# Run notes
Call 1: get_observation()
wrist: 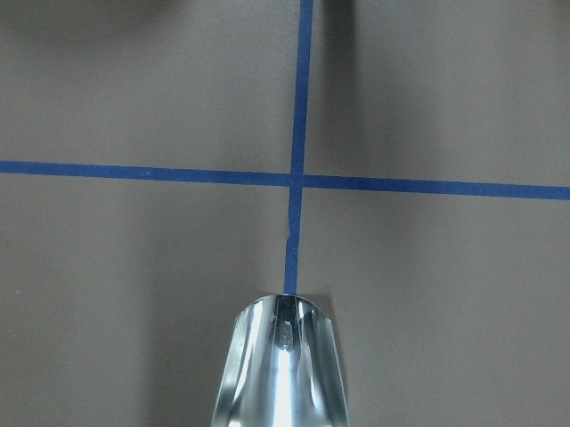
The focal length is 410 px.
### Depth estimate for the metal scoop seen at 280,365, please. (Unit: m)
0.303 metres

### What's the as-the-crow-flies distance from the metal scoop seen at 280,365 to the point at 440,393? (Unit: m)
0.128 metres

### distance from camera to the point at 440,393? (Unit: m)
0.320 metres

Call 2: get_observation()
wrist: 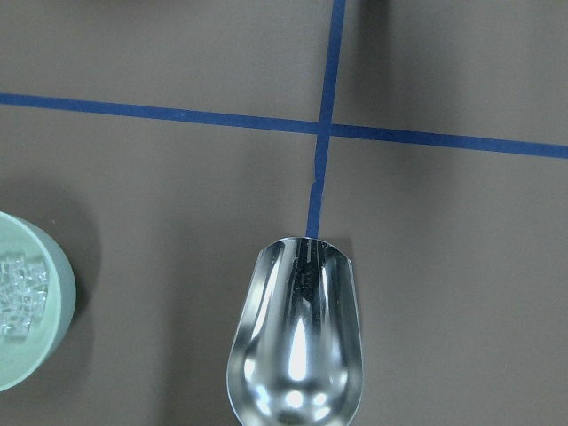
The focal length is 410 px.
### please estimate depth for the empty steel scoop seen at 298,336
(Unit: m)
0.304 metres

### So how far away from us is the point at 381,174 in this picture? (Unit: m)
0.333 metres

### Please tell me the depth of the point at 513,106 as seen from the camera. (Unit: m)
0.326 metres

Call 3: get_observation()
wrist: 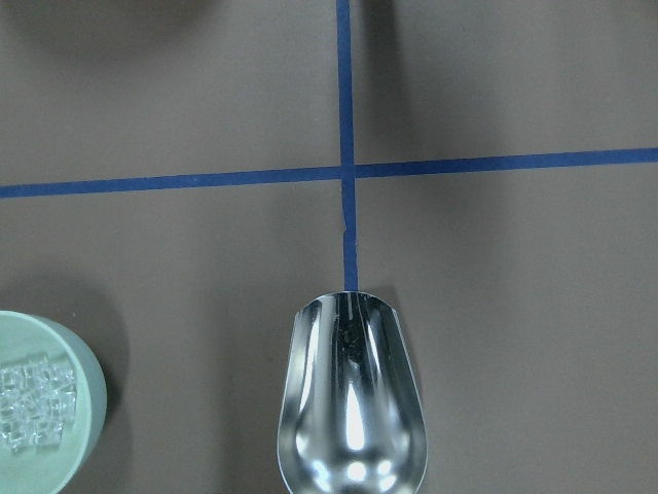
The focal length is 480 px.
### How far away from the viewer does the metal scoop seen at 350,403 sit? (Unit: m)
0.320 metres

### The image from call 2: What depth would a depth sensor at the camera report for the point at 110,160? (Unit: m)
0.350 metres

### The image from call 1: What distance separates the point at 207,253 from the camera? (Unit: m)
0.329 metres

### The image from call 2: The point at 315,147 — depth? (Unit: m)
0.337 metres

